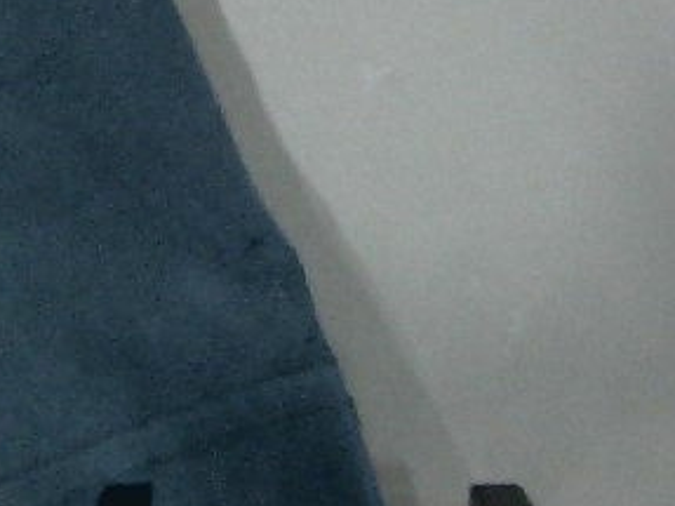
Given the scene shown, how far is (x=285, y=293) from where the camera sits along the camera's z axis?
0.162 metres

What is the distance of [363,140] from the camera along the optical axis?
6.64 inches

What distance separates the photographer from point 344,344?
170mm

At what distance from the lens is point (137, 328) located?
0.533 feet

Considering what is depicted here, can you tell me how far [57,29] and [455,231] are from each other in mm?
69

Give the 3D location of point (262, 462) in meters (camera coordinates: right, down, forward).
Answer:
(-0.011, 0.030, 0.162)

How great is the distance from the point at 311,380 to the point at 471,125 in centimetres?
4.6

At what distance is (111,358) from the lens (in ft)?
0.531

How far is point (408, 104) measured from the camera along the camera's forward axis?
0.554ft

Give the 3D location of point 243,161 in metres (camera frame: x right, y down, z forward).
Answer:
(-0.014, -0.014, 0.164)

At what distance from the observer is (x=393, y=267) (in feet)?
0.556

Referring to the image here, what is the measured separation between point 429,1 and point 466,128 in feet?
0.068

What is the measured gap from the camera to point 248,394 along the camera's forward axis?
0.162 metres

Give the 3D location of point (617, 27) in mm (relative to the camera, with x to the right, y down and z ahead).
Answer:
(43, -35, 171)

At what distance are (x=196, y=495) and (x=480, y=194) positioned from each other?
0.204 ft

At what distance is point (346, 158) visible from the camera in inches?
6.64

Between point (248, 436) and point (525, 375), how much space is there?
0.142ft

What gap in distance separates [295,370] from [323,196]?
1.07 inches
